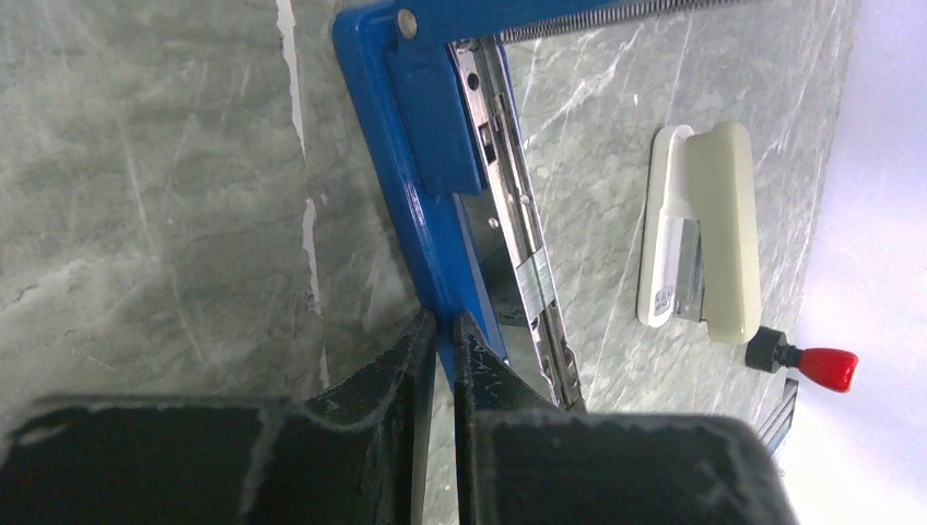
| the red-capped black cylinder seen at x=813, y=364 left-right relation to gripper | right |
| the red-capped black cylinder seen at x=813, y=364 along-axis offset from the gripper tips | 11 cm |
